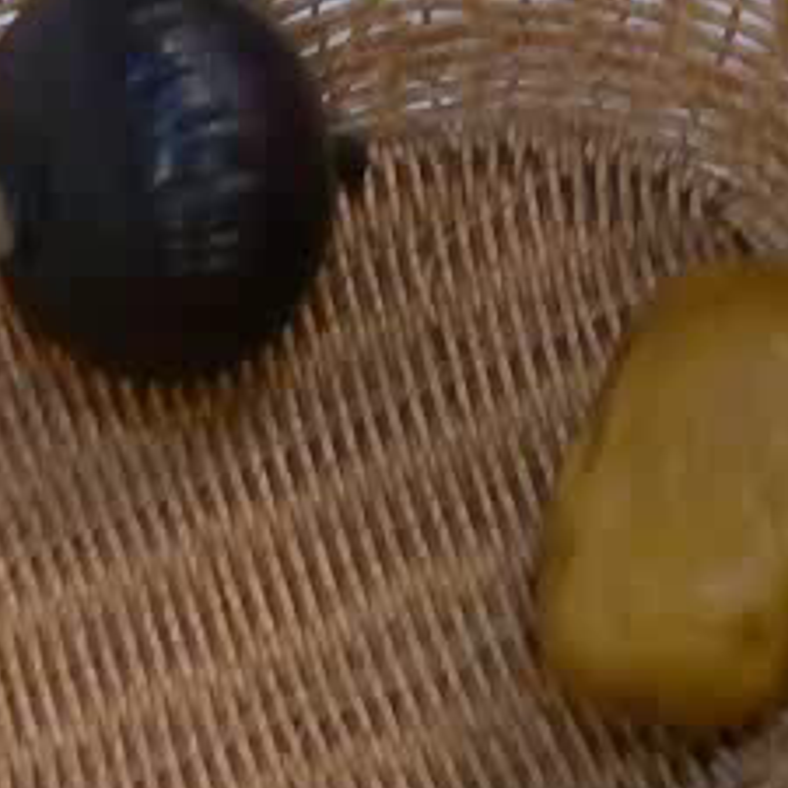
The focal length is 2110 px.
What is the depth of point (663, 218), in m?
0.45
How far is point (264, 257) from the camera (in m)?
0.41
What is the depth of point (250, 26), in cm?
40.0
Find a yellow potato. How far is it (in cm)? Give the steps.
Position in the image: (723, 460)
Opposite edges: (638, 715), (787, 270)
Size in pixels = sqrt((787 - 638)^2 + (715 - 270)^2) = 469 px
Physical size ≈ 8.7 cm
Distance = focal length * physical size / size in pixels = 2110 * 8.7 / 469 = 39.1 cm
